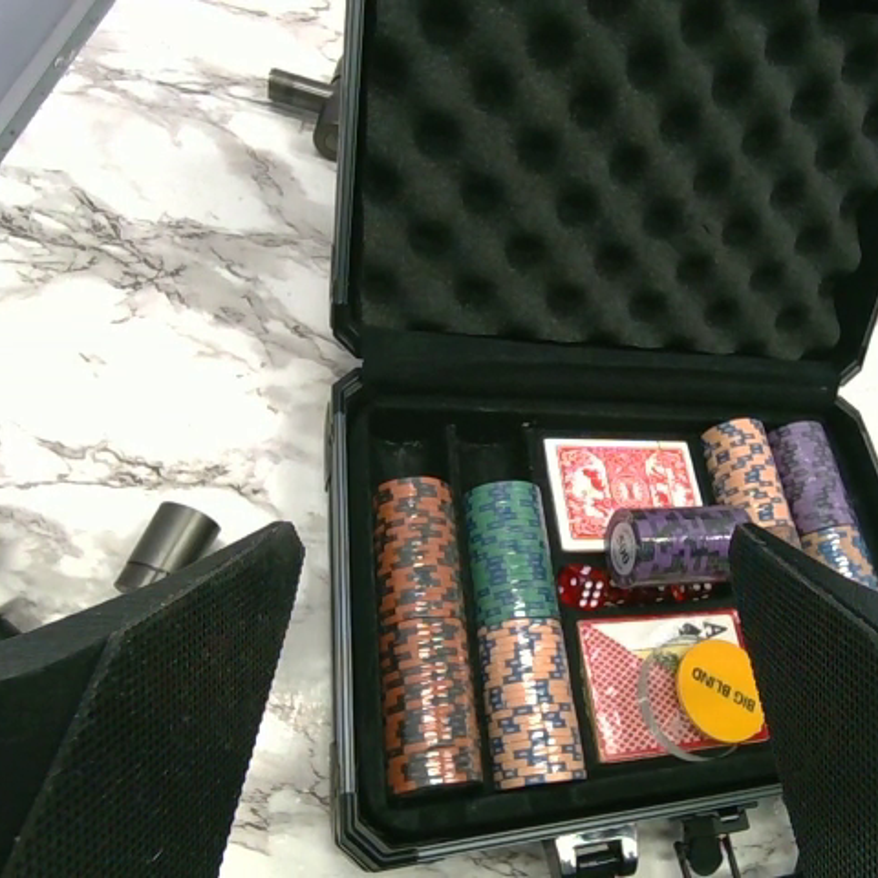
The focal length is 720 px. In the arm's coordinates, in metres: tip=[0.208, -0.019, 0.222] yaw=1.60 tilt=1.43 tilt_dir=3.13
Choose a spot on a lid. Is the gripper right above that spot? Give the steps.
Lid: pixel (639, 174)
Where the gripper would land: (394, 703)
Error right in the image ≈ 0.086 m
Error up in the image ≈ 0.256 m
Image right, in the arm's axes = (cos(yaw), sin(yaw)) = (cos(1.60), sin(1.60)) = (-0.029, 1.000)
Image up, in the arm's axes = (-sin(yaw), cos(yaw)) = (-1.000, -0.029)
Move = error right × image right + error up × image up = 0.086 × (-0.029, 1.000) + 0.256 × (-1.000, -0.029) = (-0.258, 0.079) m
Goal = tip + move = (0.208, -0.019) + (-0.258, 0.079) = (-0.050, 0.060) m
Length of the move = √((-0.258)² + 0.079²) = 0.270 m
Lined up (within 0.02 m)? 0.270 ≥ 0.02, so no
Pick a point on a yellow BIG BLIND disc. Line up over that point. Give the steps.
Yellow BIG BLIND disc: pixel (716, 681)
Where the gripper would land: (394, 703)
Error right in the image ≈ 0.150 m
Error up in the image ≈ 0.021 m
Image right, in the arm's axes = (cos(yaw), sin(yaw)) = (cos(1.60), sin(1.60)) = (-0.029, 1.000)
Image up, in the arm's axes = (-sin(yaw), cos(yaw)) = (-1.000, -0.029)
Move = error right × image right + error up × image up = 0.150 × (-0.029, 1.000) + 0.021 × (-1.000, -0.029) = (-0.025, 0.149) m
Goal = tip + move = (0.208, -0.019) + (-0.025, 0.149) = (0.183, 0.130) m
Length of the move = √((-0.025)² + 0.149²) = 0.151 m
Lined up already (within 0.02 m)? 0.151 ≥ 0.02, so no
